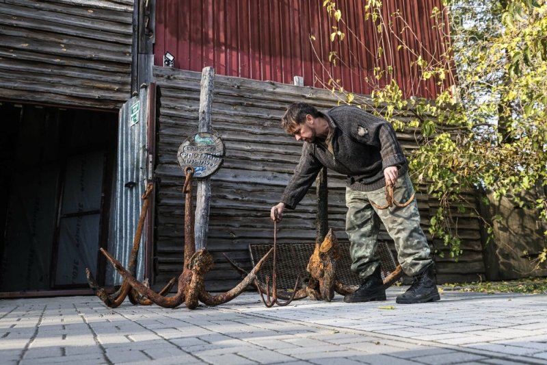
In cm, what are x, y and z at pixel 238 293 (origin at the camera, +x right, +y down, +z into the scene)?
(-30, 93, 400)

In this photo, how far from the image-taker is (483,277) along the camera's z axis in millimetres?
9438

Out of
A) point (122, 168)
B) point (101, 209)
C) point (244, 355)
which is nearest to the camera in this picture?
point (244, 355)

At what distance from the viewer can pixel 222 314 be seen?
368 cm

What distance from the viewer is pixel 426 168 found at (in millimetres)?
7316

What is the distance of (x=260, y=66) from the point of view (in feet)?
27.5

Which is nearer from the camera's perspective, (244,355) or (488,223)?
(244,355)

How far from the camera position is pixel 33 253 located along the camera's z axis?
369 inches

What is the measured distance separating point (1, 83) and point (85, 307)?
3.85m

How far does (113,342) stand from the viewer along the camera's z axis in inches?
93.4

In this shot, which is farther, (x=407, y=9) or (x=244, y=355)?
(x=407, y=9)

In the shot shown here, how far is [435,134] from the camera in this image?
9.44 m

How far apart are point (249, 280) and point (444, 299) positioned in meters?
1.82

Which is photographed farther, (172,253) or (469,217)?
(469,217)

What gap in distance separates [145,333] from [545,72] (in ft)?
18.2

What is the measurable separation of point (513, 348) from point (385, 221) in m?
2.35

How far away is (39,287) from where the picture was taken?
9.19 m

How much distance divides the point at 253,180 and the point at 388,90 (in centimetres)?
259

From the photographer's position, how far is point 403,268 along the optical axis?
4.13 m

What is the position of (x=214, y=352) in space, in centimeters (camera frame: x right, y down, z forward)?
(-25, 72, 202)

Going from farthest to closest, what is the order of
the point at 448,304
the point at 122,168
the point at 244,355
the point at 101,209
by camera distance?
1. the point at 101,209
2. the point at 122,168
3. the point at 448,304
4. the point at 244,355

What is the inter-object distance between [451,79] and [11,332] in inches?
380

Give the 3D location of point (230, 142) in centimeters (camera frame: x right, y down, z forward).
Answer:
(-71, -67, 789)
